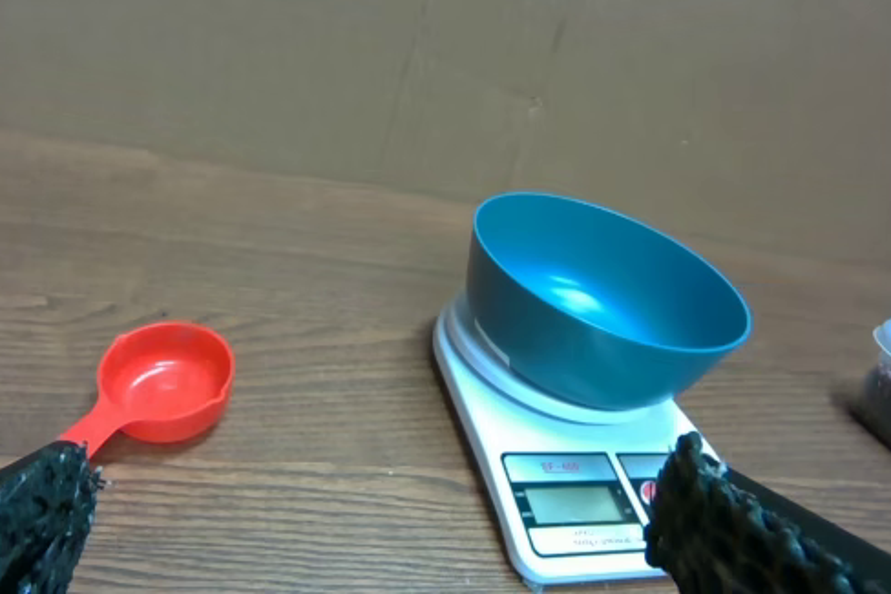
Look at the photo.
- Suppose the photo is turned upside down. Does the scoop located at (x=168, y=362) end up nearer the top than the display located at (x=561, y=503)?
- no
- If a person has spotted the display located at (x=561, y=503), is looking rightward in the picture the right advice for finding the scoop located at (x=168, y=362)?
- no
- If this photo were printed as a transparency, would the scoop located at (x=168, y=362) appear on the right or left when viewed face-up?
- left
